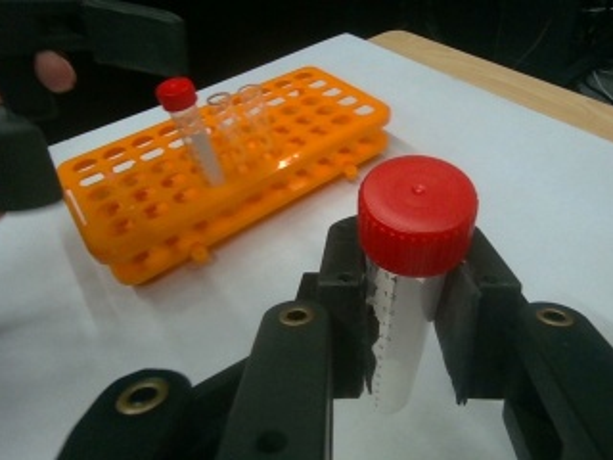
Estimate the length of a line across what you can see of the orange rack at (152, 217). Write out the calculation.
Actual span ≈ 23.6 cm
Opposite edges: (81, 231), (388, 112)
Span in pixels = sqrt((388 - 81)^2 + (231 - 112)^2) = 329 px
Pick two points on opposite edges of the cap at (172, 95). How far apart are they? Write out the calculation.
Actual span ≈ 2.0 cm
Opposite edges: (160, 99), (194, 88)
Span in pixels = sqrt((194 - 160)^2 + (99 - 88)^2) = 36 px
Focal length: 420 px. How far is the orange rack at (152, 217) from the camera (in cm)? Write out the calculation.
Distance = focal length * actual span / span in pixels = 420 * 23.6 / 329 = 30.1 cm
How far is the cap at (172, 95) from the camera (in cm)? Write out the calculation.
Distance = focal length * actual span / span in pixels = 420 * 2.0 / 36 = 23.3 cm
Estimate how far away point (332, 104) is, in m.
0.356
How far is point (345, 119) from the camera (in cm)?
34.4
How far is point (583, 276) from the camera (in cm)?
27.3
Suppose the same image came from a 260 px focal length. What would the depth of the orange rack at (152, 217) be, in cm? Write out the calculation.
Distance = focal length * actual span / span in pixels = 260 * 23.6 / 329 = 18.7 cm
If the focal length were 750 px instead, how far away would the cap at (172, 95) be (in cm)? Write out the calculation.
Distance = focal length * actual span / span in pixels = 750 * 2.0 / 36 = 41.7 cm
